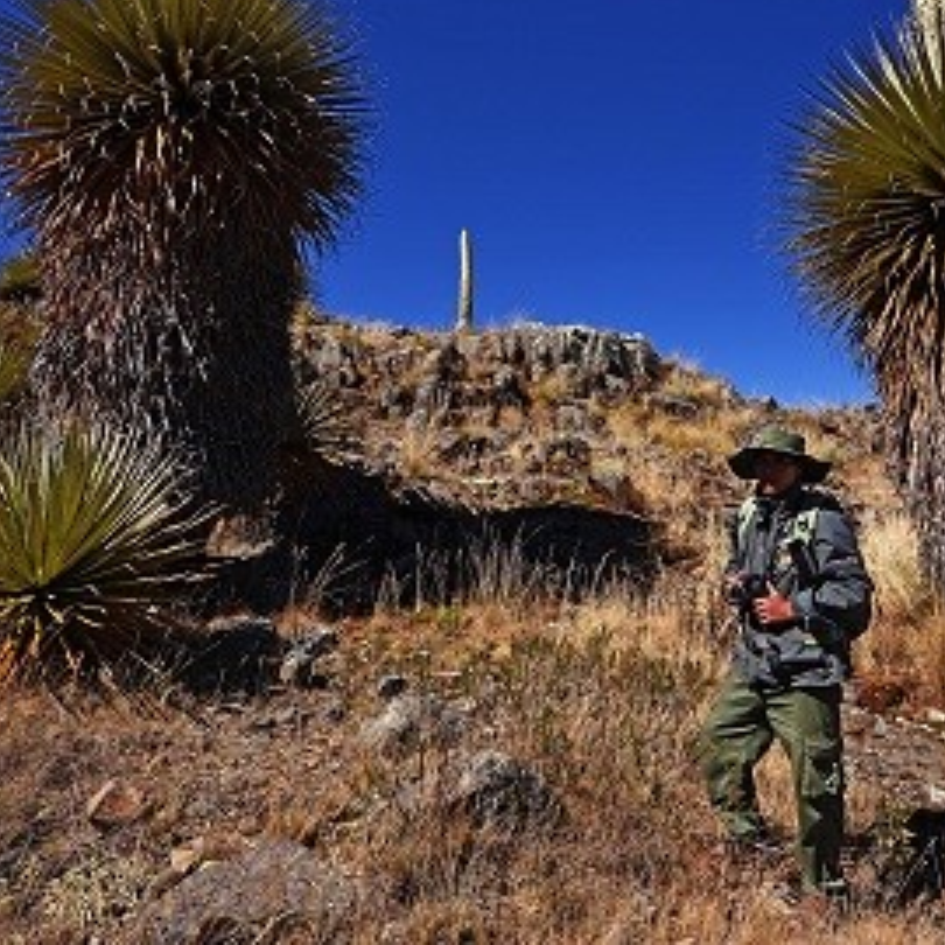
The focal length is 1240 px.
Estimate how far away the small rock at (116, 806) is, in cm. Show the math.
Edges: (85, 806), (149, 806)
Actual size ~ 26.8 cm
Size in pixels = 149 - 85 = 64 px
Depth = focal length * actual size / size in pixels = 1240 * 26.8 / 64 = 519.2 cm
